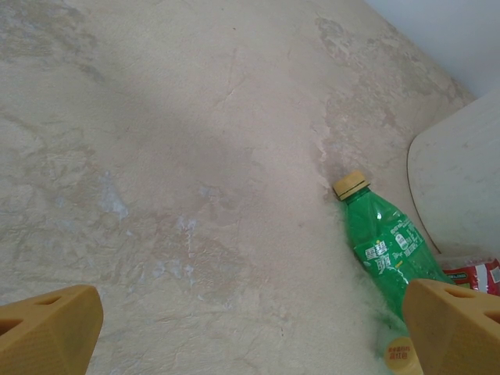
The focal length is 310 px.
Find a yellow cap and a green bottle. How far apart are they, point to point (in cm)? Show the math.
Yellow cap: pixel (355, 181), depth ≈ 28.8 cm
Green bottle: pixel (391, 249), depth ≈ 26.3 cm
Difference across the image ≈ 6.4 cm
Depth difference = 28.8 − 26.3 = 2.5 cm
Distance = √(difference across the image² + depth difference²) = √(6.4² + 2.5²) = 6.9 cm
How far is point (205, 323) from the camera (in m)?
0.204
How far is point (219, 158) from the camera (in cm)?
25.6
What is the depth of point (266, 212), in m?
0.259
